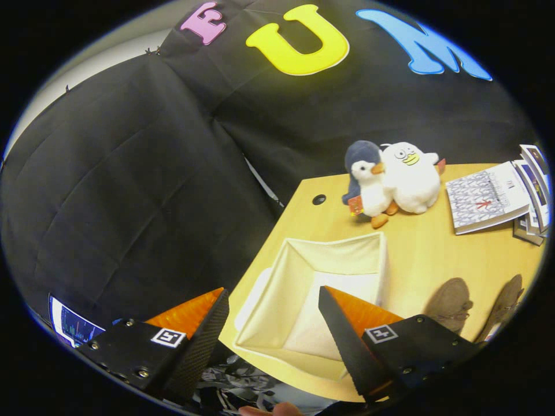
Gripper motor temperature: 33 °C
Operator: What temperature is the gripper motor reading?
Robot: 33 °C
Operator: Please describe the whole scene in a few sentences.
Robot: A pale wooden table holds an empty cream fabric bin, two plush toys, some books and a pair of brown shoes. Black cloth hangs behind it, with large pink, yellow and blue letters at the top. Two gripper jaws with orange inner parts reach in from the bottom of the view.
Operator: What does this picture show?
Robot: It shows a gripper's view of a wooden table with soft toys, a cream bin, books and shoes in front of a black cloth backdrop.
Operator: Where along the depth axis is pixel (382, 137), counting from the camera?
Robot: ~0.511 m.
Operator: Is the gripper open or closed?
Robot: It is open.
